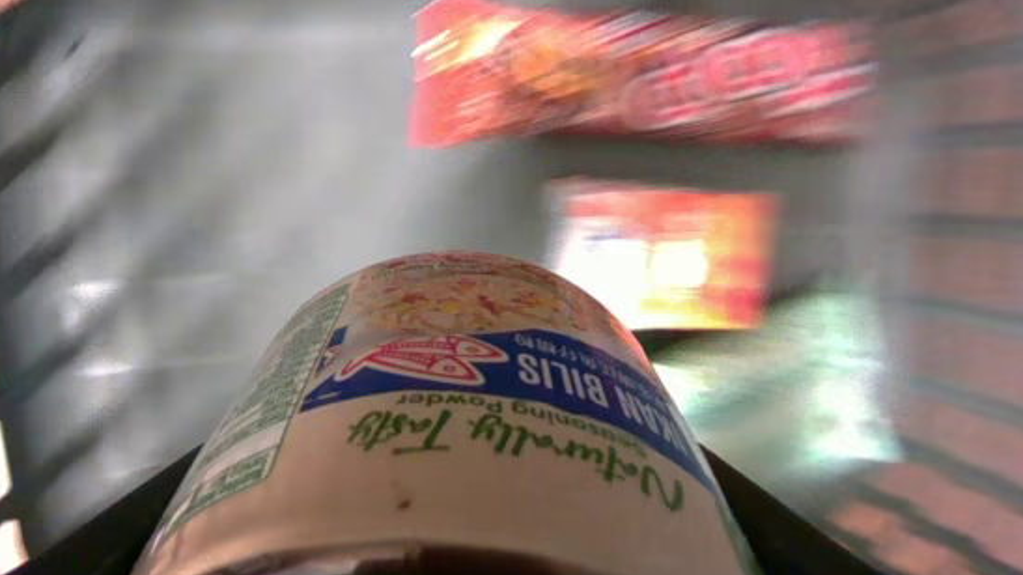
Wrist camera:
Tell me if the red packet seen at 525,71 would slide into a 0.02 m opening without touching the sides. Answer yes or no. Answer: No
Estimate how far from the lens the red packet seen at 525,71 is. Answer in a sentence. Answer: From the viewpoint of this photo, the red packet seen at 525,71 is 21.3 cm away.
